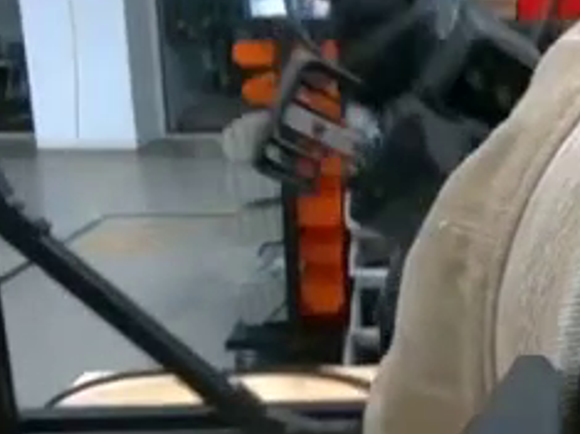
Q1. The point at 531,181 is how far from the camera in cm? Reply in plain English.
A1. Maybe 12.6cm.

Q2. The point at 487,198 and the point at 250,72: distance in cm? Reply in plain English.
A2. Just about 276.6cm.

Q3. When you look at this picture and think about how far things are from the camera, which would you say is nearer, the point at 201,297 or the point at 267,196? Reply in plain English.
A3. The point at 267,196, I think.

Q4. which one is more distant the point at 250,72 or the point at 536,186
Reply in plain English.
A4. The point at 250,72, I'd say.

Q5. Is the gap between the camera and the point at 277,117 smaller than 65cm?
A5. yep

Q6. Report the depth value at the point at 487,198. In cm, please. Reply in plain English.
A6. Its depth is about 13.4cm.

